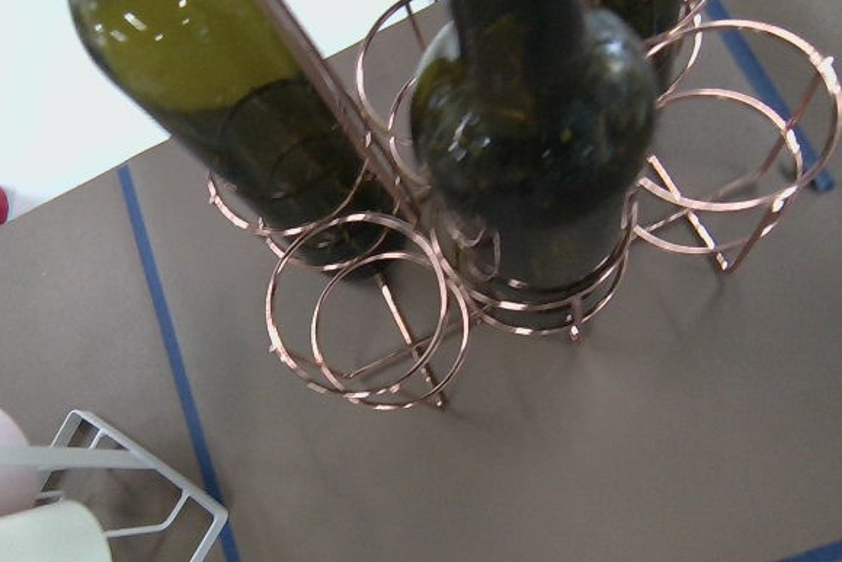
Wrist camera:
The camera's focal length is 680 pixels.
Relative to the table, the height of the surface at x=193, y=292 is 0.0 centimetres.
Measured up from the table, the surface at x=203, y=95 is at 16.8 centimetres.
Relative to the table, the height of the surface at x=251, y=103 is 15.8 centimetres.
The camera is 39.3 centimetres above the table.
